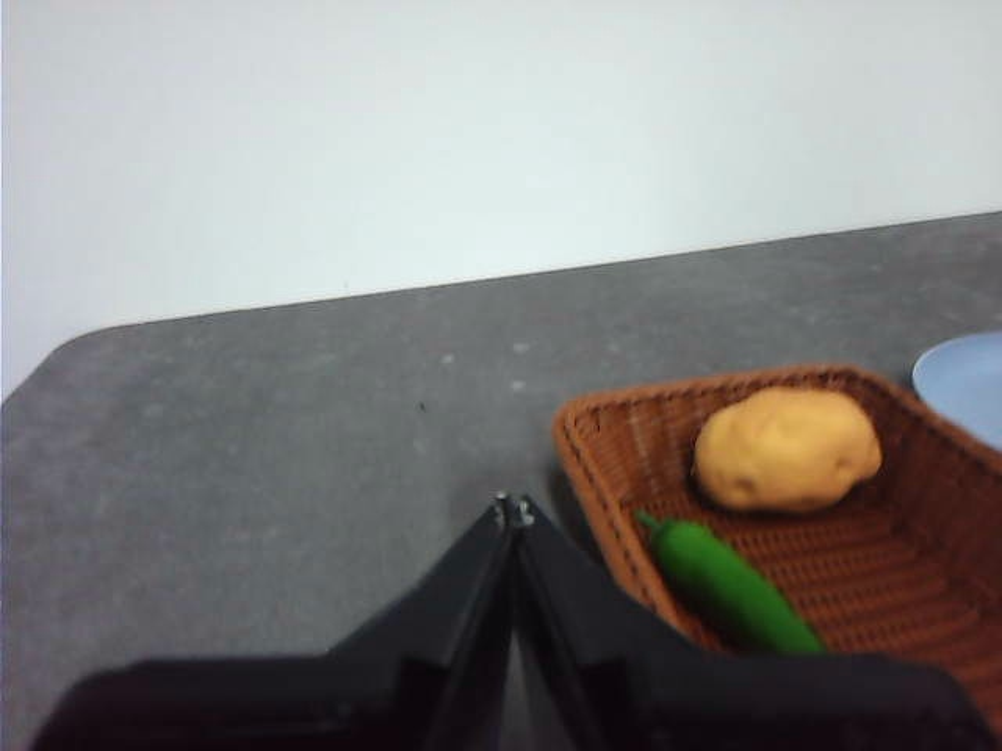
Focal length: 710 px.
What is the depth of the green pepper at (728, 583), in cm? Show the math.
Physical size: about 3.2 cm
Edge pixels: (700, 616), (748, 562)
Size in the image = sqrt((748 - 700)^2 + (616 - 562)^2) = 72 px
Depth = focal length * physical size / size in the image = 710 * 3.2 / 72 = 31.6 cm
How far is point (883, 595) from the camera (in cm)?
32.7
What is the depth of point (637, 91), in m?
0.757
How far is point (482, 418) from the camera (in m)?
0.525
